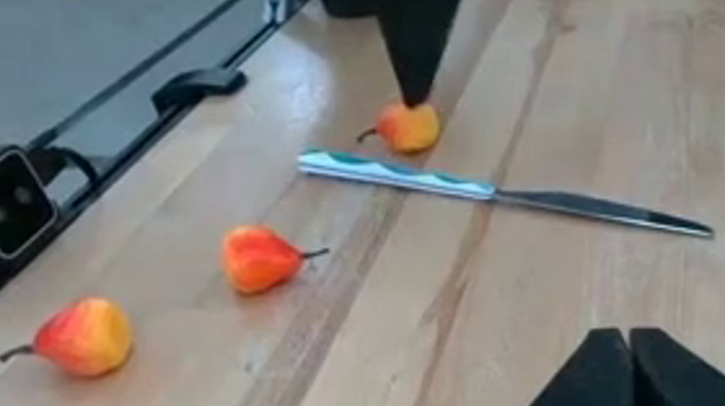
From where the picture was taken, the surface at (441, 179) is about 43 cm away.
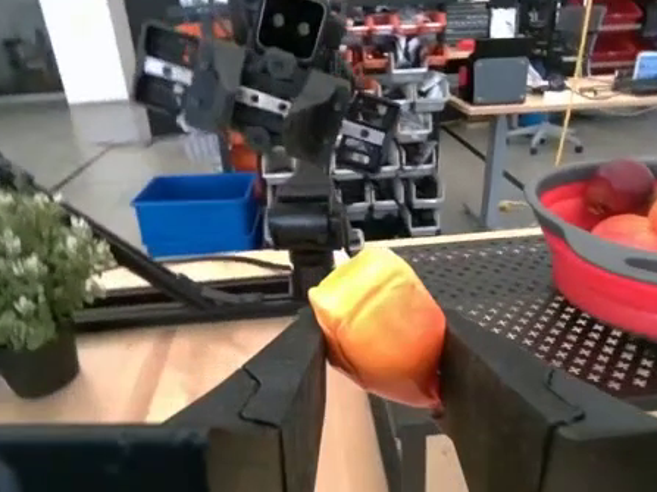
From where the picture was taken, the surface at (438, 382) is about 10 cm away.
